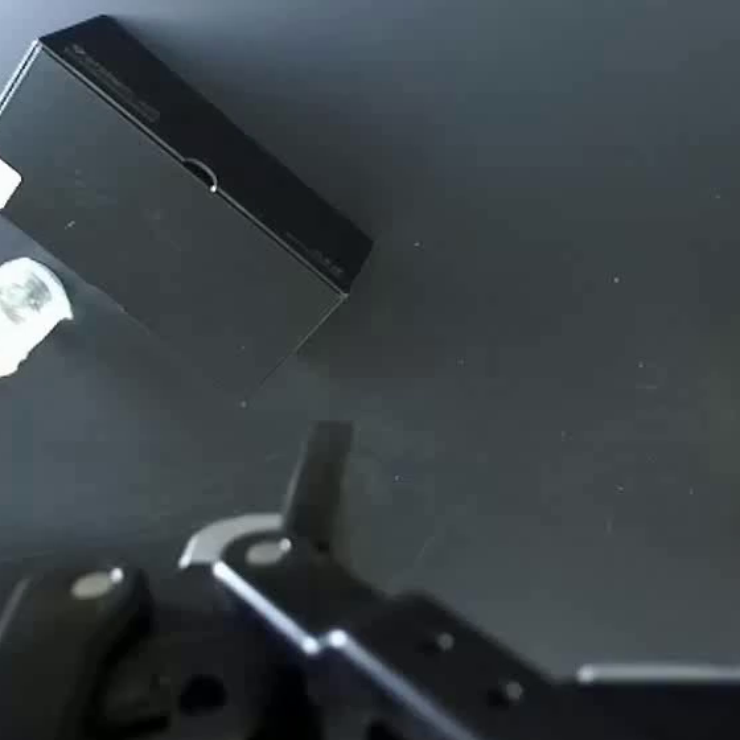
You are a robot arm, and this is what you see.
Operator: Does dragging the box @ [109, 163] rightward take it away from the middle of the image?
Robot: No.
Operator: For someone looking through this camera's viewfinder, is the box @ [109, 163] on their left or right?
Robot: Left.
